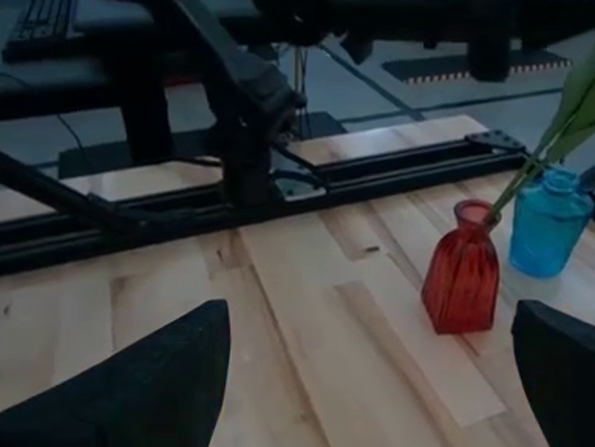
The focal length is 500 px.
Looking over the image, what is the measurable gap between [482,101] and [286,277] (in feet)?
9.478

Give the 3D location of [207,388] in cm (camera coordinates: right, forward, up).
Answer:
(-1.6, 9.1, -3.0)

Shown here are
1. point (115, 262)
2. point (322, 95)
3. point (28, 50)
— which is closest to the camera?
point (115, 262)

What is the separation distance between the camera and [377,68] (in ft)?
11.687

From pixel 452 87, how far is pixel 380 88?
0.466m

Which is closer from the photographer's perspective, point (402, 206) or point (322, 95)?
point (402, 206)

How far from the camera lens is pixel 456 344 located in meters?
0.413

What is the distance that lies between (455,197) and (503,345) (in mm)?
235

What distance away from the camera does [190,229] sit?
548 mm

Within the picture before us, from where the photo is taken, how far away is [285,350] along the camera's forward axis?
41.6cm

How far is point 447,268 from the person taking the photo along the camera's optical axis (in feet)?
1.332

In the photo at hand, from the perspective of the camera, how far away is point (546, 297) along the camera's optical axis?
17.91 inches

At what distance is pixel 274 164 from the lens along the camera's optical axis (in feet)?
1.959

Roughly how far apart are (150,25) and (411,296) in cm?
58.9

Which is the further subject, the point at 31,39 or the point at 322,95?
the point at 322,95

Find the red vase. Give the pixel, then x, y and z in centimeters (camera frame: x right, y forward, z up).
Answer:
(462, 277), at (13.5, 40.1, -4.4)

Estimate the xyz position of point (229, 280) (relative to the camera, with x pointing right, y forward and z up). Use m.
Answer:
(-0.065, 0.490, -0.055)

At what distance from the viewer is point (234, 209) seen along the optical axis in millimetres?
561
